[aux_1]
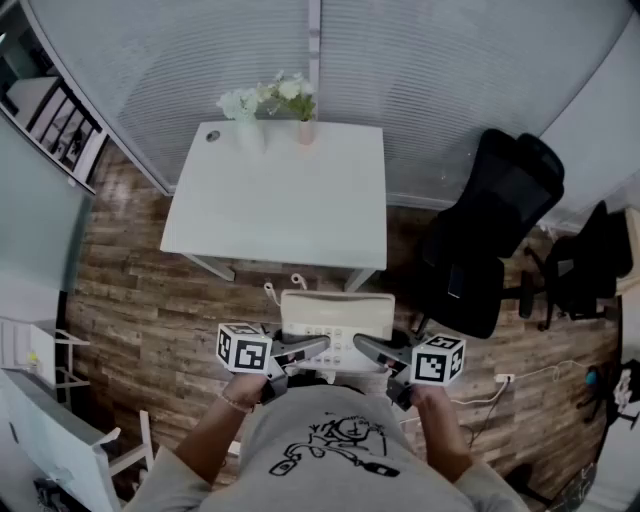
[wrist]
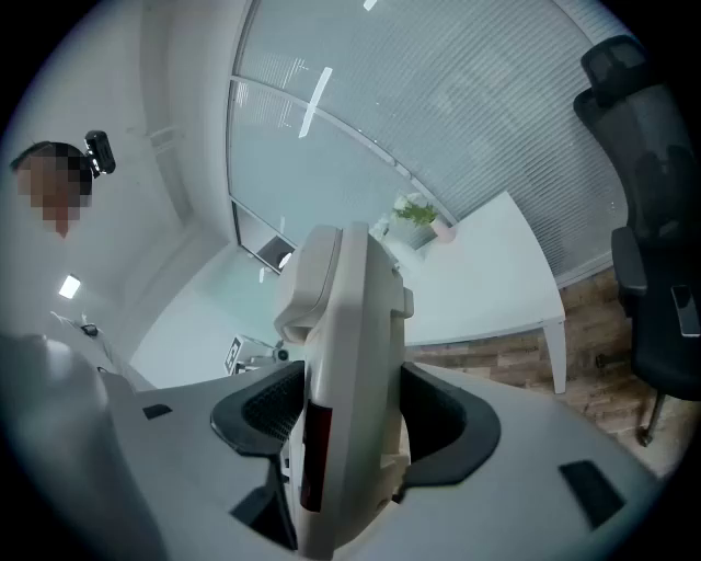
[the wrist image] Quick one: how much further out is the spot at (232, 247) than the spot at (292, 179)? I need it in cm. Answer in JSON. {"value_cm": 108.8}
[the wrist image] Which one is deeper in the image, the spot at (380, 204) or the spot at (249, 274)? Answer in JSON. {"value": "spot at (249, 274)"}
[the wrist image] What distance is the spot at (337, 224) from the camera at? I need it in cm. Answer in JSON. {"value_cm": 108.0}
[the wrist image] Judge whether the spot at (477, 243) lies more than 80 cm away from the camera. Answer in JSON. {"value": false}
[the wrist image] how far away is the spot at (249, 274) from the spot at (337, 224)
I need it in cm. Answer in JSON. {"value_cm": 163.7}
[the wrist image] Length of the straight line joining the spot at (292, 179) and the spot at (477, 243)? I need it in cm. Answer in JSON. {"value_cm": 107.8}
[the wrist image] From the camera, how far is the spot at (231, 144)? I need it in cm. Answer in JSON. {"value_cm": 87.6}
